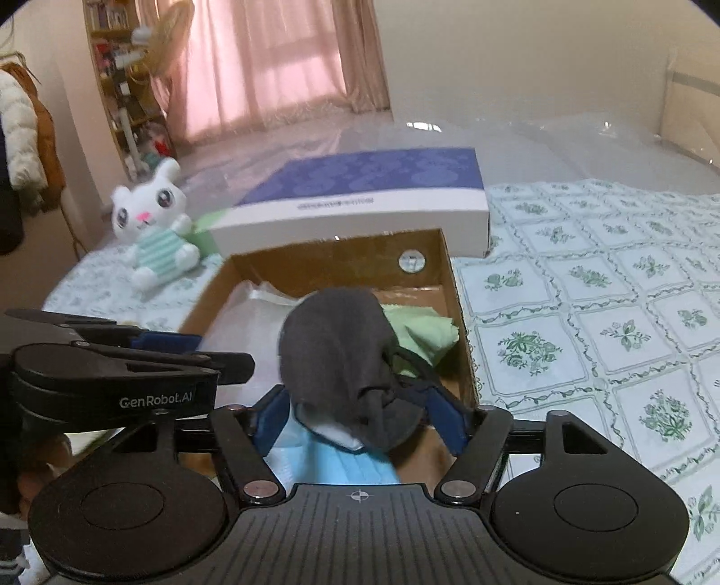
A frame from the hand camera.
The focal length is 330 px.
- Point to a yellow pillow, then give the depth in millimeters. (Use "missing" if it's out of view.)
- missing
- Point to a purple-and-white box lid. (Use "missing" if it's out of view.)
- [360, 198]
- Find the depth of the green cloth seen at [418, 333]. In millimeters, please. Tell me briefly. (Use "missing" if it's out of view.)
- Somewhere near 219 millimeters.
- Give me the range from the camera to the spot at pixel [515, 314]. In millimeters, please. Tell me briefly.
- 272 millimeters, roughly.
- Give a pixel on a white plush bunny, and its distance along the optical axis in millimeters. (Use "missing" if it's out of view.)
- [153, 225], 401 millimeters
